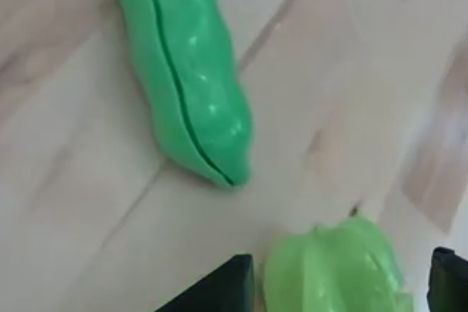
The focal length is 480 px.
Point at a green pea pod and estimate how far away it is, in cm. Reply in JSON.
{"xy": [177, 30], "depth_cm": 14.6}
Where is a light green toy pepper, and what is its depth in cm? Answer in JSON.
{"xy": [340, 305], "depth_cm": 14.9}
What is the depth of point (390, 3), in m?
0.246
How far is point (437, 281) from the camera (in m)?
0.099
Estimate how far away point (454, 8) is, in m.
0.278
